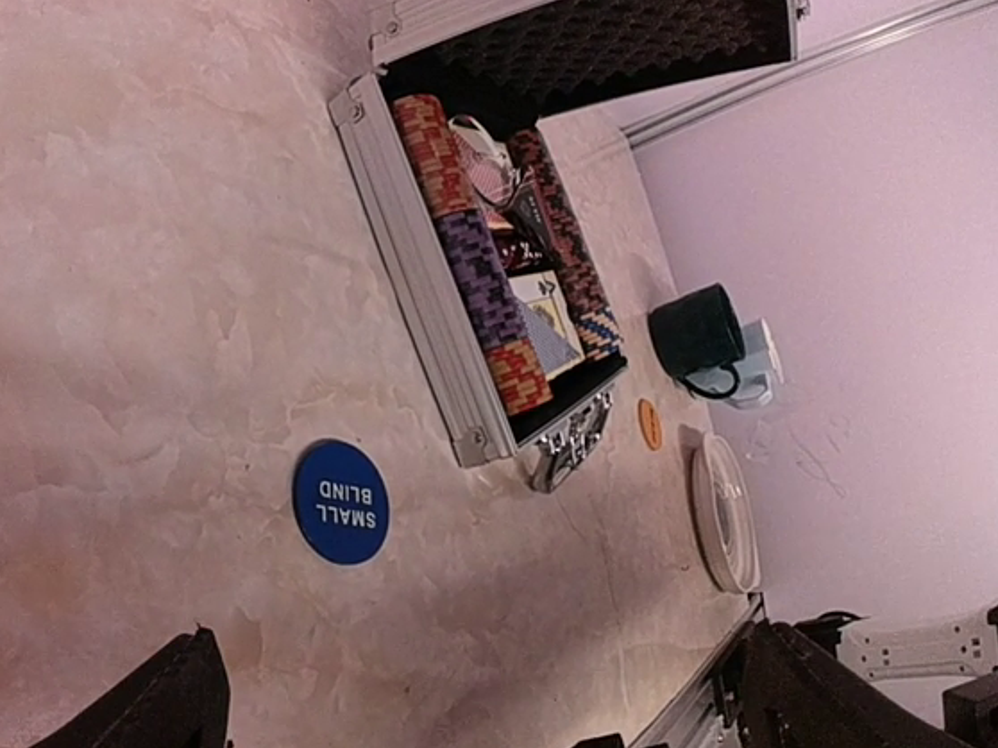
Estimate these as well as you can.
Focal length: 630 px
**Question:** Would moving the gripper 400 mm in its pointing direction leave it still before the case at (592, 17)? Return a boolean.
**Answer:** false

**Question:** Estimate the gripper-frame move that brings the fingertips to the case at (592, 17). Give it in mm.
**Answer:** Go 66 mm to the right, 120 mm up and 297 mm forward.

